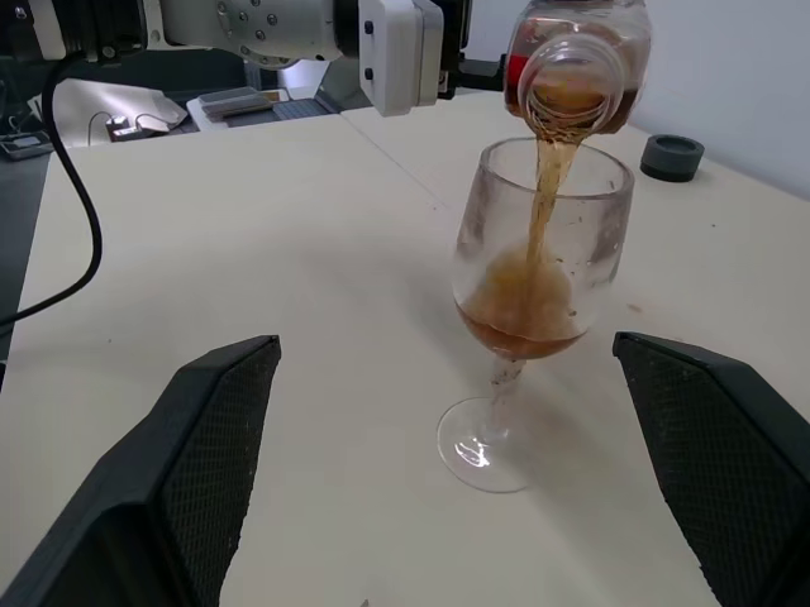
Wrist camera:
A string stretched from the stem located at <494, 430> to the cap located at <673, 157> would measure 46.2 centimetres.
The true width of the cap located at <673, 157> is 6.1 centimetres.
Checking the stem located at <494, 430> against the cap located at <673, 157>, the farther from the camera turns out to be the cap.
